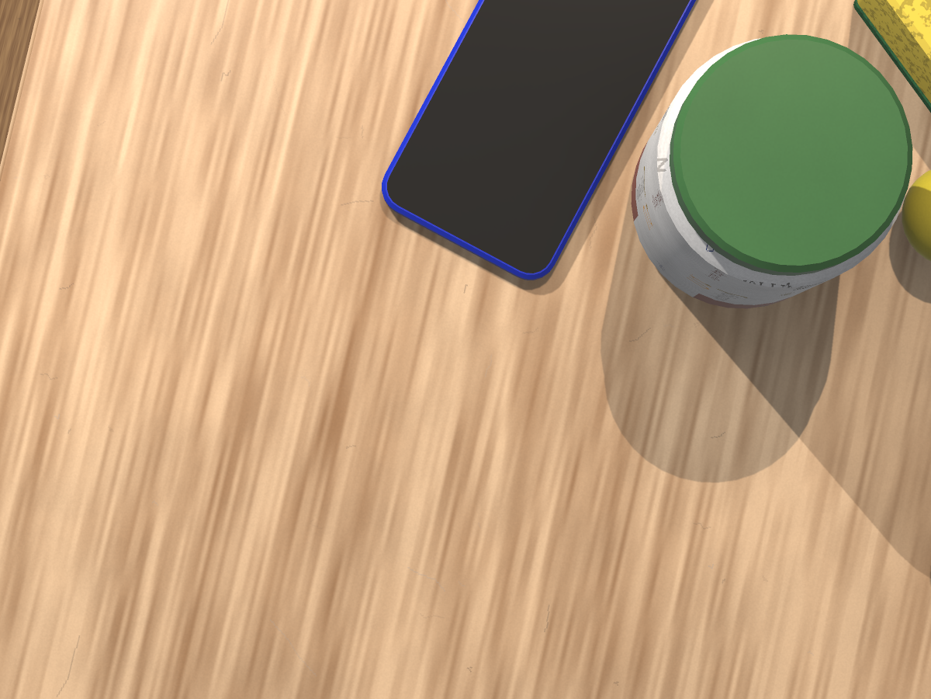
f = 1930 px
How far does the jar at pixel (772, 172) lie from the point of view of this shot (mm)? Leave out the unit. 594
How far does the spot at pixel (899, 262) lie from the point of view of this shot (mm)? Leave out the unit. 713
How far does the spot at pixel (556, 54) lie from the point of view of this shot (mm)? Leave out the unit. 708
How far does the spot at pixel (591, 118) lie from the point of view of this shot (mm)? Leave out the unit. 707
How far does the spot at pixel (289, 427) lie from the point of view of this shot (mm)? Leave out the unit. 709
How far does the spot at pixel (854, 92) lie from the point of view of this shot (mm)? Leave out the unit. 595
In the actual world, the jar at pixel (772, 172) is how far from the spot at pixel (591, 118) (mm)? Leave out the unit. 126
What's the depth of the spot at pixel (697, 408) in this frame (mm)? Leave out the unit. 710
